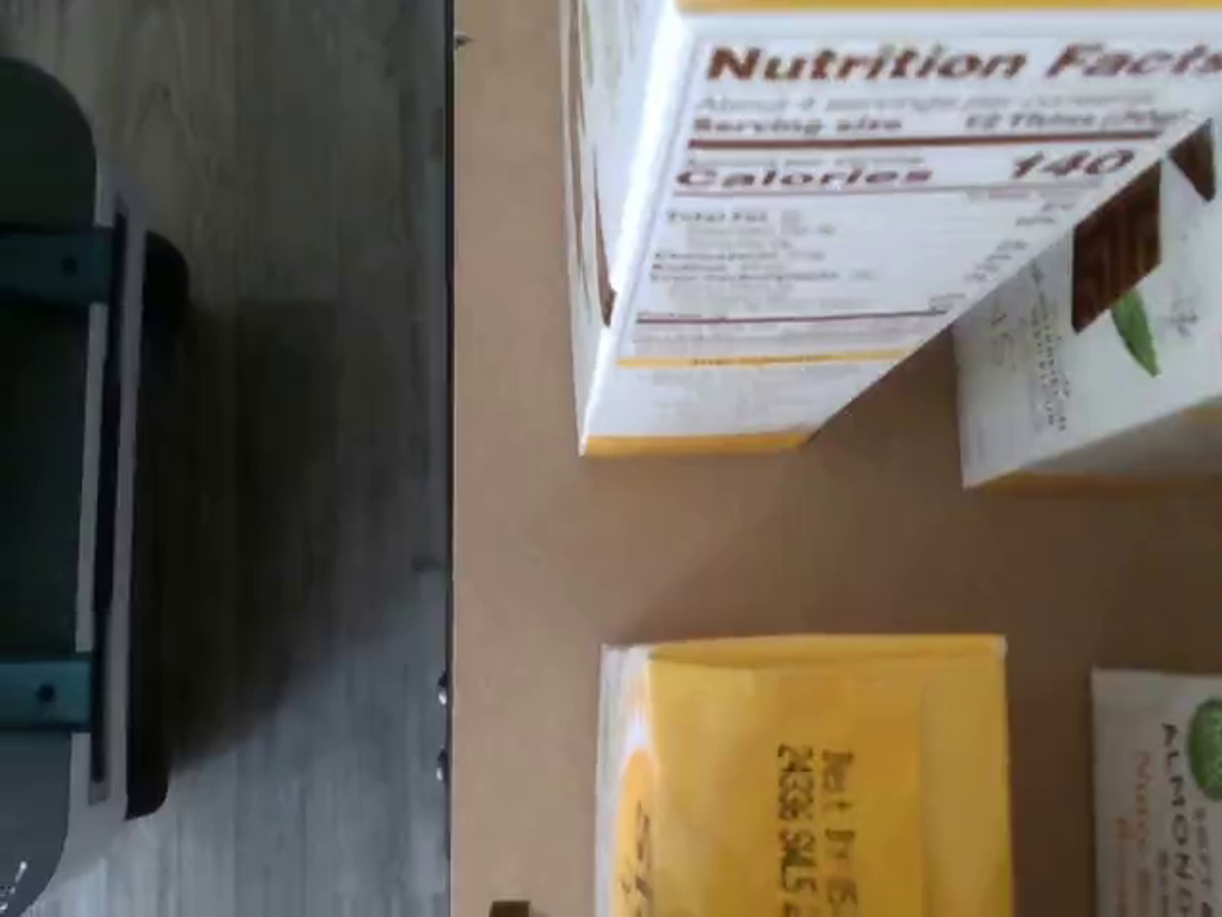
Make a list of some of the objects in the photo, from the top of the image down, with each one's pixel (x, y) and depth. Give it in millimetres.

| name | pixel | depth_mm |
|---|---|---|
| small white carton | [774, 205] | 118 |
| small white carton | [1100, 362] | 211 |
| small white carton | [1158, 738] | 243 |
| yellow box | [799, 776] | 133 |

